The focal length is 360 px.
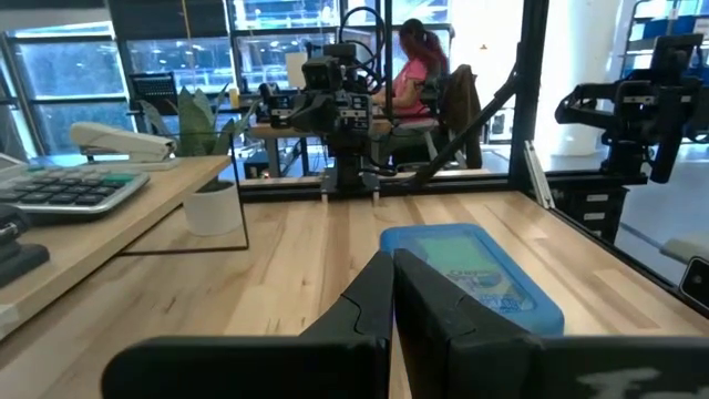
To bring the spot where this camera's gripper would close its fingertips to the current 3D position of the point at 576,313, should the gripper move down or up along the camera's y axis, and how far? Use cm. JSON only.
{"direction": "down", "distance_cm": 9.8}

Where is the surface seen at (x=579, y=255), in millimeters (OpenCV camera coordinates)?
(311, 73, 499)

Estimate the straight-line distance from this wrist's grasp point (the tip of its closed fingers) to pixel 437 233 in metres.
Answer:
0.377

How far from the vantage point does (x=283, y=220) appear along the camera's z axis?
2.197ft

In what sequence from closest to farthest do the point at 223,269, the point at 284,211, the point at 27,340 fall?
1. the point at 27,340
2. the point at 223,269
3. the point at 284,211

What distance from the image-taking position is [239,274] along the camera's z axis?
48.4cm

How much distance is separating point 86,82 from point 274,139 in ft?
11.399

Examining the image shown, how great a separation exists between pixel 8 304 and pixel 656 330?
1.650 feet

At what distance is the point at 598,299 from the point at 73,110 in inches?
208.83

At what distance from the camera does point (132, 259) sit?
1.749ft

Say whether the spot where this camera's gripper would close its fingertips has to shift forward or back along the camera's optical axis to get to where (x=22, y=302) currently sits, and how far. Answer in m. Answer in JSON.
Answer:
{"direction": "forward", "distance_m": 0.075}

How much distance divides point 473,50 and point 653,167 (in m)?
3.824

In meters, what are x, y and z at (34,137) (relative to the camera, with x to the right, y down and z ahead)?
(-3.806, -0.769, 4.182)

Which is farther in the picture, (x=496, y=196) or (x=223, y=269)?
(x=496, y=196)

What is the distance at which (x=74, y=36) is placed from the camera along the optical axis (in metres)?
3.949

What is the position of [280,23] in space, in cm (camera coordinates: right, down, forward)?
(-84.6, -196.8, 391.6)

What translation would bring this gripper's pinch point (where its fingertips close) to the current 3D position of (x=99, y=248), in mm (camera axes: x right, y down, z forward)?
(-185, 12, 130)

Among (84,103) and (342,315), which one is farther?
(84,103)

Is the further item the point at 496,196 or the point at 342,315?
the point at 496,196

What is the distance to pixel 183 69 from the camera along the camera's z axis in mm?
3967

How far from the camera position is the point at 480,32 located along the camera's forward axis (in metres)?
4.024

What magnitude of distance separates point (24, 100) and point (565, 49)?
6.029 metres

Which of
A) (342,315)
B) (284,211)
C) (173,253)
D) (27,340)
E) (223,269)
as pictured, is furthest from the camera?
(284,211)

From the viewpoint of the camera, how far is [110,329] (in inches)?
14.97

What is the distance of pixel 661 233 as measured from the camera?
2359 millimetres

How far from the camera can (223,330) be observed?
37.4 cm

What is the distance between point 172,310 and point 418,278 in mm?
411
